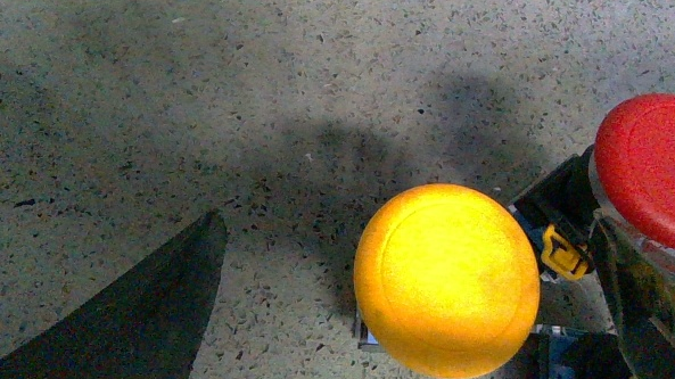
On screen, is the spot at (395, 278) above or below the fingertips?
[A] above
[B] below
[B]
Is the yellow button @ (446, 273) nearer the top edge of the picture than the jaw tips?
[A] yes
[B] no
[B]
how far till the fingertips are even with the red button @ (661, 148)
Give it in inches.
0.3 inches
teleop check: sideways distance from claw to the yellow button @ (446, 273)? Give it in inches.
0.3 inches to the right
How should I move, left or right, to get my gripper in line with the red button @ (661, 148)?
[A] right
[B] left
[A]
